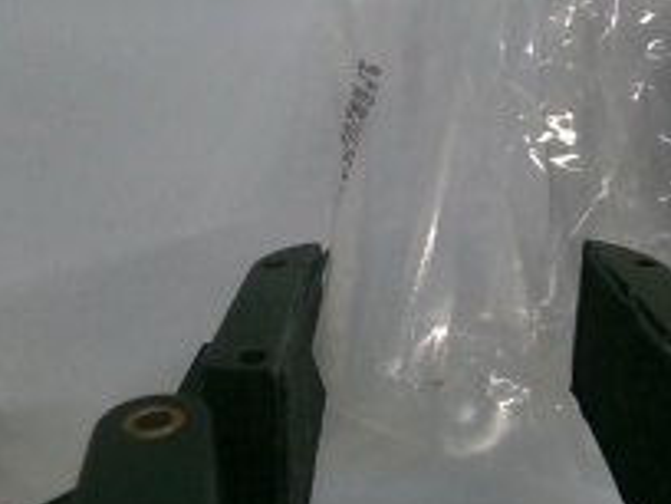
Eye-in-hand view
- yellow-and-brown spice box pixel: Not in the image.
- the surface at [57, 416] compared to the bag at [472, 192], nearer: The surface at [57, 416].
